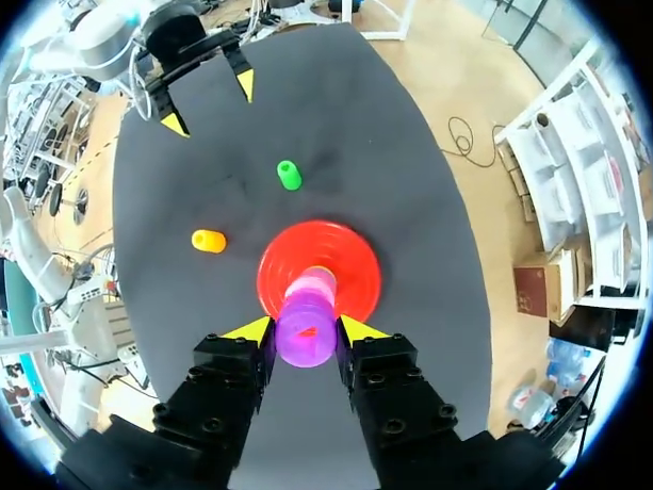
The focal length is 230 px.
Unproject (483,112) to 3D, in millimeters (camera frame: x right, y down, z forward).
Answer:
(1132, -921, 1100)

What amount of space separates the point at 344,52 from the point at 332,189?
0.316 m

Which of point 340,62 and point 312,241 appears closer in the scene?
point 312,241

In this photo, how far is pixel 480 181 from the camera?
1.078 metres

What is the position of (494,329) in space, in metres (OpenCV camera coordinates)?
(1.041, 0.525, 1.027)

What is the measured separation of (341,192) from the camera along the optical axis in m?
0.322

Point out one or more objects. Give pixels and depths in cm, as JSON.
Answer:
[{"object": "purple cylinder", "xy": [306, 330], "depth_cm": 10.2}]

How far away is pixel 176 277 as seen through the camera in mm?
327

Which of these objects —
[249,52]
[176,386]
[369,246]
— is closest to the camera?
[369,246]

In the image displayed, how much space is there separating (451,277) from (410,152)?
20.5 cm

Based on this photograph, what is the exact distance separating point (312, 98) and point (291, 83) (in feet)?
0.198

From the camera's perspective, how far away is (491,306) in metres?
1.036

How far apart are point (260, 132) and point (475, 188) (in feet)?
4.074

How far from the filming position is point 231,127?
33.7 cm

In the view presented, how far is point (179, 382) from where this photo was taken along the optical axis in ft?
1.039

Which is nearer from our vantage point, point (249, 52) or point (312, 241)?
point (312, 241)

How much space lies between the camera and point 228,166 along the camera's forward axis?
0.333m

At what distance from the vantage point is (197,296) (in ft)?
1.061
